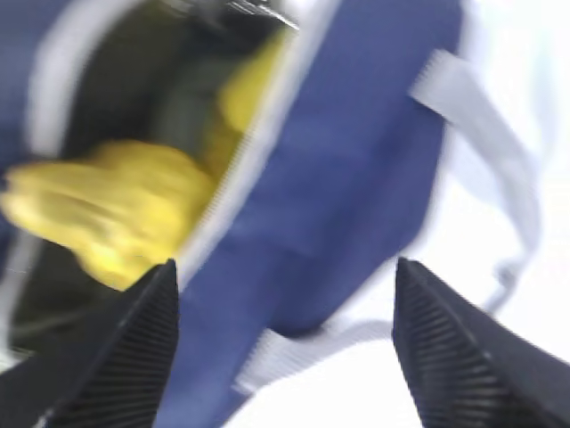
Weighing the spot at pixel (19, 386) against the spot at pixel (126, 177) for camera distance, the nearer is the spot at pixel (19, 386).
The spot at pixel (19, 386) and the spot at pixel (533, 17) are 34.3 cm apart.
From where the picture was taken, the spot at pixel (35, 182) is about 20.9 cm away.
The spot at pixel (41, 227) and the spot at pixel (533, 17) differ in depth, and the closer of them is the spot at pixel (41, 227).
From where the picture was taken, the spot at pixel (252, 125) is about 25.8 cm away.
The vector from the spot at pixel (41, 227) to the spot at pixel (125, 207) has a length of 4.1 cm.
